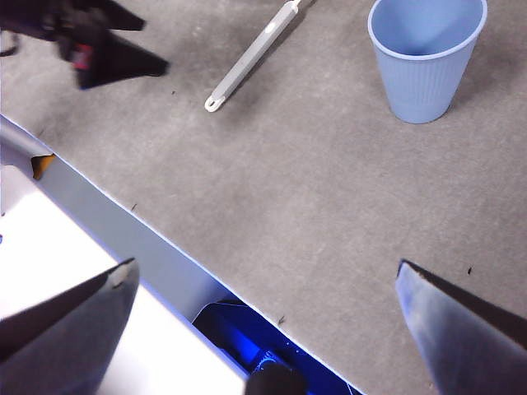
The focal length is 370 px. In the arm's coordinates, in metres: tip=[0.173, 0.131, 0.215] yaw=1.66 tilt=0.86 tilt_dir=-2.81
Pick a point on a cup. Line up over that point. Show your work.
Cup: at (423, 39)
Spot straight below the gripper: (332, 332)
Offset right in the picture: about 0.102 m
Offset up in the picture: about 0.232 m
Picture right, in the arm's axes = (cos(yaw), sin(yaw)) = (cos(1.66), sin(1.66)) = (-0.089, 0.996)
Picture up, in the arm's axes = (-sin(yaw), cos(yaw)) = (-0.996, -0.089)
Move = offset right * picture right + offset up * picture up = 0.102 * (-0.089, 0.996) + 0.232 * (-0.996, -0.089) = (-0.240, 0.081) m
Target = tip + move = (0.173, 0.131) + (-0.240, 0.081) = (-0.067, 0.212) m
Distance to move = sqrt((-0.240)^2 + 0.081^2) = 0.253 m
Lined up before the move (within 0.02 m)? 0.253 >= 0.02, so no
